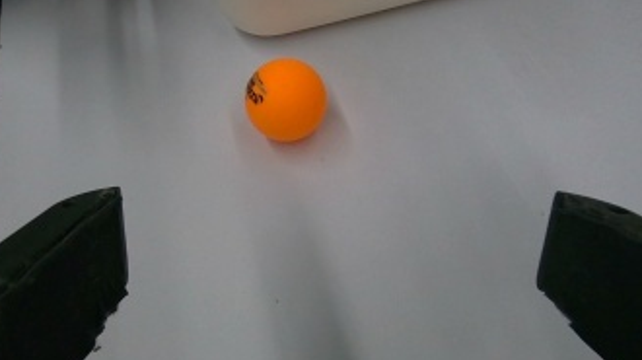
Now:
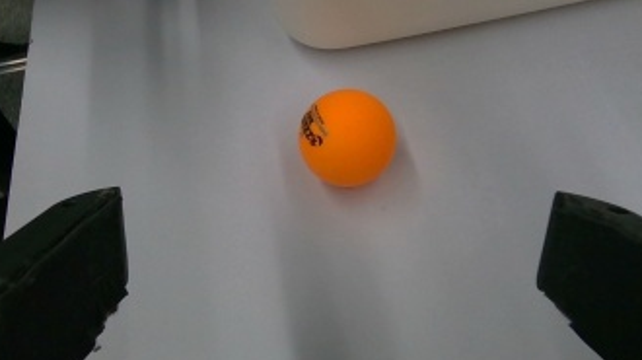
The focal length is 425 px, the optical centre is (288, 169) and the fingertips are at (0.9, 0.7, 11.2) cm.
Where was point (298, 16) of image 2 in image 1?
[239, 5]
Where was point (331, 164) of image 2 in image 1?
[272, 118]
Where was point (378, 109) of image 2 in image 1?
[310, 73]
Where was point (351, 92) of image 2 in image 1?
[286, 60]
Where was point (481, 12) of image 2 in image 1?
out of view
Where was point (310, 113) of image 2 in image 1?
[252, 79]
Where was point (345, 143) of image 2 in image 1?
[282, 98]
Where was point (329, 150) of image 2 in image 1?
[269, 106]
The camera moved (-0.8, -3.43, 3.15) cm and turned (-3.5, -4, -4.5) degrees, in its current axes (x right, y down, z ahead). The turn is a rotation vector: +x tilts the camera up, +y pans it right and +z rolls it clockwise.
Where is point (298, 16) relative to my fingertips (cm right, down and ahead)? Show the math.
In image 1: (239, 5)
Lens distortion: small
Without the rotation = (239, 5) rotated by (3.5, 4, 4.5) degrees = (282, -27)
Disparity in y = -27 - 16 = -43 px
Pixels from centre = -27 - 169 = -196 px
Depth = (focal length * move down - pixels from centre * move ahead) / disparity = (425 * (-3.43) - (-196) * 3.15) / (-43) = (-1457.75 - (-617.4)) / (-43) = -840.35 / (-43) = 19.5 cm
Right of the camera = (x - centre x) * depth / focal length = (298 - 288) * 19.5 / 425 = 0.5 cm
Down from the camera = (y - centre y) * depth / focal length = (16 - 169) * 19.5 / 425 = -7.0 cm
From the fingertips = (right, down, depth) - fingertips = (0.5, -7.0, 19.5) - (0.9, 0.7, 11.2) = (-0.4, -7.7, 8.3) cm
Is that point where the fingertips would close? no
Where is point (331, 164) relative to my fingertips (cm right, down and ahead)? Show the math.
In image 1: (272, 118)
Lens distortion: small
Without the rotation = (272, 118) rotated by (3.5, 4, 4.5) degrees = (307, 92)
Disparity in y = 92 - 164 = -72 px
Pixels from centre = 92 - 169 = -77 px
Depth = (focal length * move down - pixels from centre * move ahead) / disparity = (425 * (-3.43) - (-77) * 3.15) / (-72) = (-1457.75 - (-242.55)) / (-72) = -1215.2 / (-72) = 16.9 cm
Right of the camera = (x - centre x) * depth / focal length = (331 - 288) * 16.9 / 425 = 1.7 cm
Down from the camera = (y - centre y) * depth / focal length = (164 - 169) * 16.9 / 425 = -0.2 cm
From the fingertips = (right, down, depth) - fingertips = (1.7, -0.2, 16.9) - (0.9, 0.7, 11.2) = (0.8, -0.9, 5.7) cm
Is that point where the fingertips would close? no
